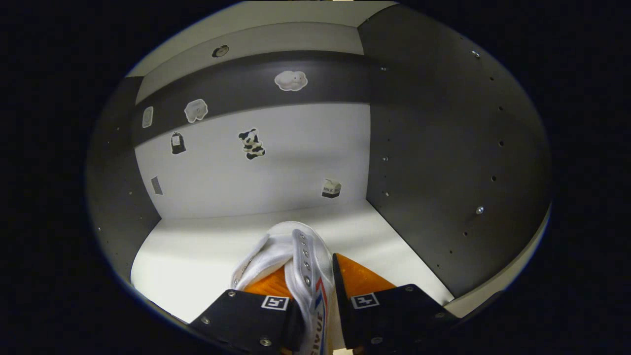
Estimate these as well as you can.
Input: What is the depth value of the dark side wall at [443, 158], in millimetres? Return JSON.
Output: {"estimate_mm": 115}
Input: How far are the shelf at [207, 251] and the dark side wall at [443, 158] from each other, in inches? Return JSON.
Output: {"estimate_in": 13.6}
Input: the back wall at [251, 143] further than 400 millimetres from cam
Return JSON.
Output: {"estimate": false}
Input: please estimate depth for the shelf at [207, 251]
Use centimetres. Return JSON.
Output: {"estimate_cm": 18.7}
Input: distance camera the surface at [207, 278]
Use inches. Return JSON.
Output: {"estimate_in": 5.3}
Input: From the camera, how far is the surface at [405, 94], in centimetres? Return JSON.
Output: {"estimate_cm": 14.0}
